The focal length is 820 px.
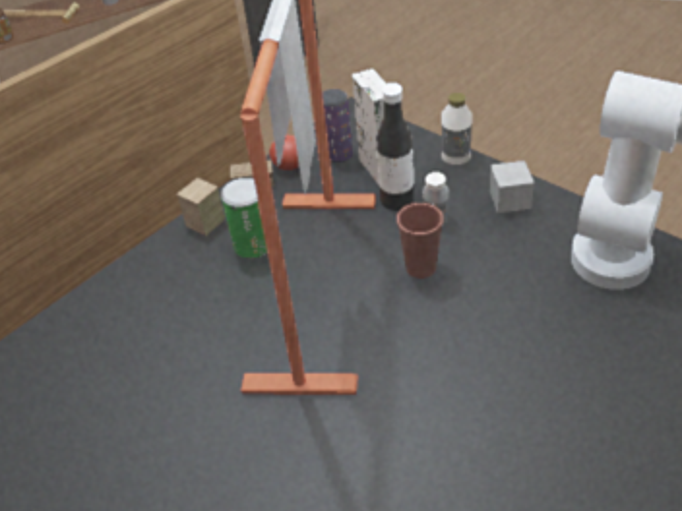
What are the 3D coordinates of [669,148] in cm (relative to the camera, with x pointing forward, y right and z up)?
(111.5, 46.2, 15.1)

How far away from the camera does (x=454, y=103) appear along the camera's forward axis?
1.431 meters

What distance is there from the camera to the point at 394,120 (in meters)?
1.314

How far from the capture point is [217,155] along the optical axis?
1965 mm

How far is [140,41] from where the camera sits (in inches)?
65.17

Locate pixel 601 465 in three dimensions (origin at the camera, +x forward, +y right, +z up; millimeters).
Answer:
(1046, 335, -271)

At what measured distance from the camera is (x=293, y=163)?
150.2cm

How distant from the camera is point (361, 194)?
57.11 inches

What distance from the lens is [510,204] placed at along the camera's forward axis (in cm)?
139.3

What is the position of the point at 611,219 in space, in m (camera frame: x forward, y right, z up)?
(1.186, 0.400, 0.053)

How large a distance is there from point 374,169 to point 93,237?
0.667 meters

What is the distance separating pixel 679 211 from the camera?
254.7cm

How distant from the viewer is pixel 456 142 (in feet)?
4.834

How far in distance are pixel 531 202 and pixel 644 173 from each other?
0.266 metres

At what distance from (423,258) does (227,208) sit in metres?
0.315
